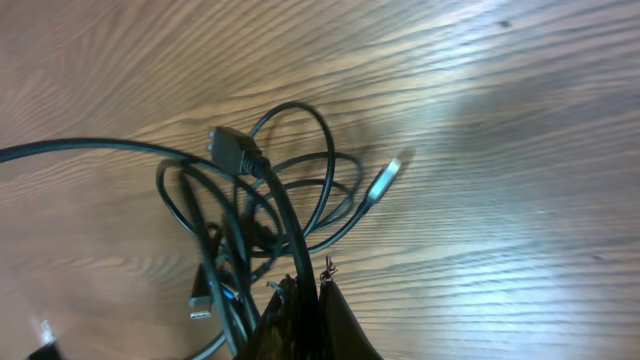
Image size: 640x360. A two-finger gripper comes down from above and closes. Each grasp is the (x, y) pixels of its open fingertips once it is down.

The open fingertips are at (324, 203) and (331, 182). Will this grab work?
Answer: No

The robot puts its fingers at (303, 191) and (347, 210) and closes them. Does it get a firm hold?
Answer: Yes

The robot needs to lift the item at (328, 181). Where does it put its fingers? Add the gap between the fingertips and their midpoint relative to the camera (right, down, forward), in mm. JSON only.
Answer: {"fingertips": [[315, 178], [345, 188]], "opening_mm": 29, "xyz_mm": [11, 4, 280]}

